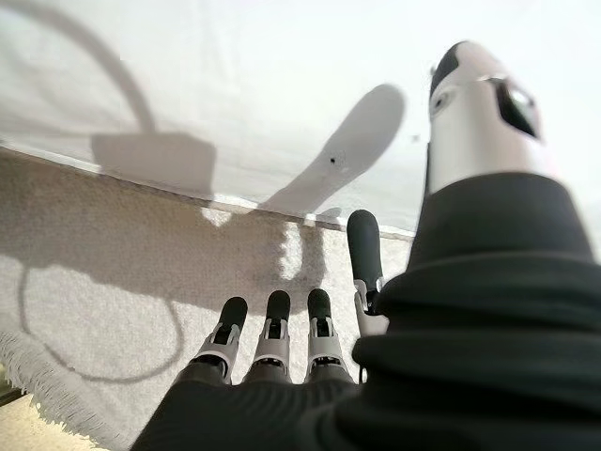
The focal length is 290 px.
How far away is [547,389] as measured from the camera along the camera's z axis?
1.56 inches

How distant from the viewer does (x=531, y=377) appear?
4.0cm

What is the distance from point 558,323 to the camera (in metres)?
0.043

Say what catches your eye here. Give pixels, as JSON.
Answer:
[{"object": "fringe", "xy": [49, 383]}]
